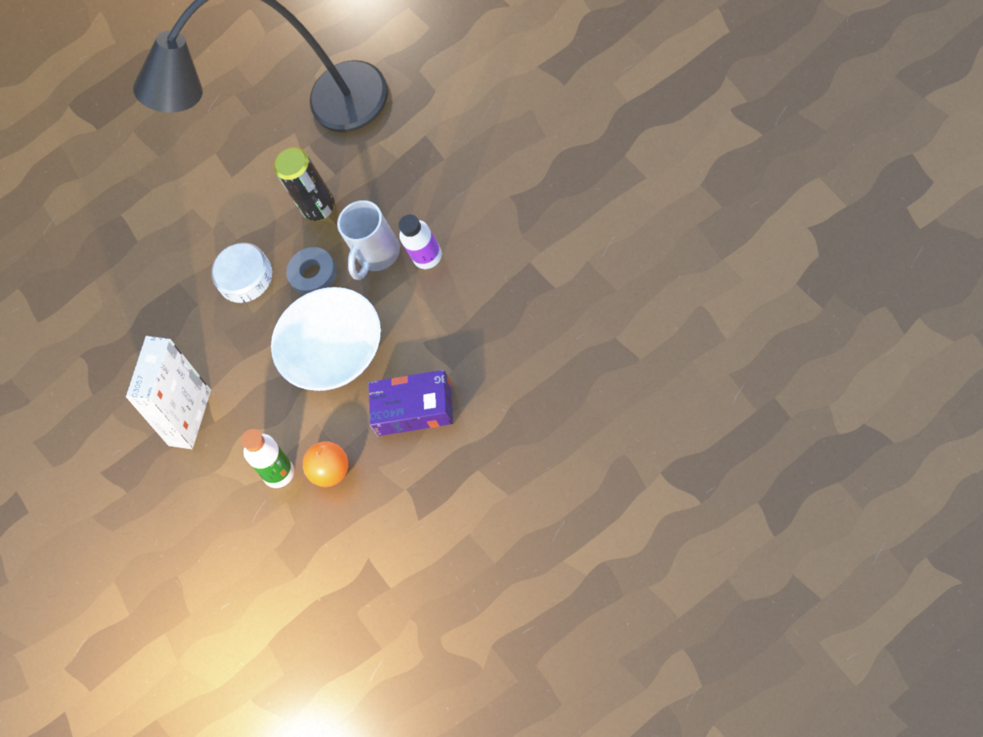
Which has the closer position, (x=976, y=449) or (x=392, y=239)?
(x=976, y=449)

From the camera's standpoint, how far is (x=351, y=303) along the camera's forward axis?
160.01 inches

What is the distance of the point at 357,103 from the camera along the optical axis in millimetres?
4227

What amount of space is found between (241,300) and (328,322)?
14.3 cm

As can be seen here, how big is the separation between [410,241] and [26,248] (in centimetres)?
64.4

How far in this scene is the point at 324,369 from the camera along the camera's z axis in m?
4.058

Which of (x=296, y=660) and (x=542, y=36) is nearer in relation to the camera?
(x=296, y=660)

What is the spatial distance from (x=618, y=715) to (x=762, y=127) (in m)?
0.894

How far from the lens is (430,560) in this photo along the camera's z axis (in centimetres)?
388.8

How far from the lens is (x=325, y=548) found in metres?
3.938

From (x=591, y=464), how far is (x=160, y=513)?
628 millimetres

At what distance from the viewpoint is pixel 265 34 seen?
4349mm

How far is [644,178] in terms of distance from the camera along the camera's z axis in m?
4.065

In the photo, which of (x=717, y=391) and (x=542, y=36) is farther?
(x=542, y=36)

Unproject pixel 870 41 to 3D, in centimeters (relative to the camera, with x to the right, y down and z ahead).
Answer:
(54.4, -47.0, 406.8)

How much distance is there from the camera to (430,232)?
4.047m

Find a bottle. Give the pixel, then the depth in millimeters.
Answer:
[419,241], 4030 millimeters

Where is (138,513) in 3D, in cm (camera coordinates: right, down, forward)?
(-50.2, 20.7, 403.8)

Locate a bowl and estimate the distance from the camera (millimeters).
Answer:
[325,339], 4080 millimeters
